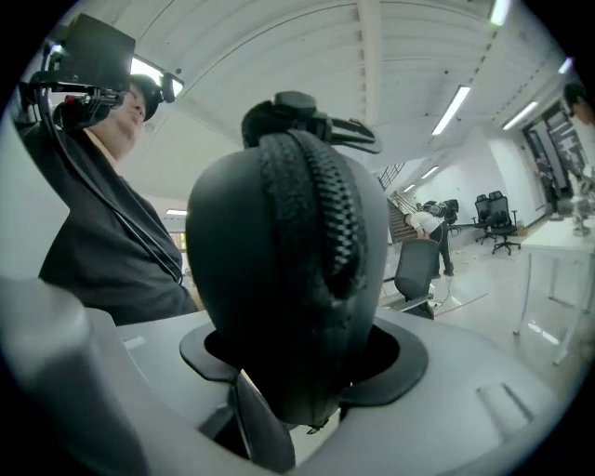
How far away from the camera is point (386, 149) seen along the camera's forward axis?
9.244ft

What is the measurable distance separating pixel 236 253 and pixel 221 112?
207.4cm

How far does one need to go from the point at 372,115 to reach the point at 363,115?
0.202 m

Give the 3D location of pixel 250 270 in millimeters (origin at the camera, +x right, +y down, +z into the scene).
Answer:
(-27, 19, 72)

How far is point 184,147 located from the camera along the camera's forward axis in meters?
1.474

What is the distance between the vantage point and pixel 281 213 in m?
0.071

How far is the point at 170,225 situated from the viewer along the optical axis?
3611 millimetres

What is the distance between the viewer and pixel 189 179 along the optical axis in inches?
87.17

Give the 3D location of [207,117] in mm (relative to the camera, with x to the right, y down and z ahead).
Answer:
(-1107, -1410, 1208)

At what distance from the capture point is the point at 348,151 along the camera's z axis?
108.72 inches

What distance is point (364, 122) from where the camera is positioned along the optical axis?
6.178 feet

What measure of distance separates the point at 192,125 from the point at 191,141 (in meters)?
0.302

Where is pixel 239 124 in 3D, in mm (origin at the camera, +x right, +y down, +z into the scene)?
(-800, -1465, 1487)

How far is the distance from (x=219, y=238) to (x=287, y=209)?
0.040 metres

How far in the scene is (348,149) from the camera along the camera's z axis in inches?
106.13

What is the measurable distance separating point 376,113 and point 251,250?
8.442ft

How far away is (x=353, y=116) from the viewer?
1759mm
